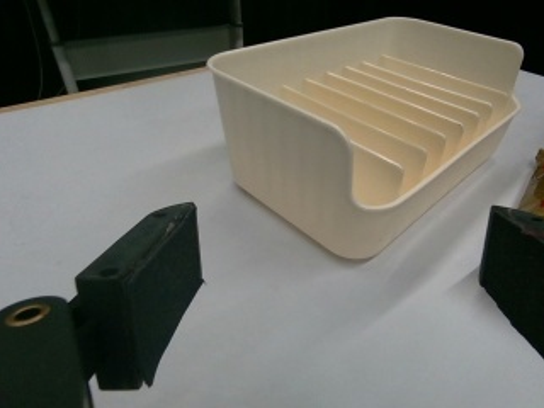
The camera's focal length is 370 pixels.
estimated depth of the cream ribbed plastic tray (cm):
20.5
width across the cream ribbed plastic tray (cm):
24.0
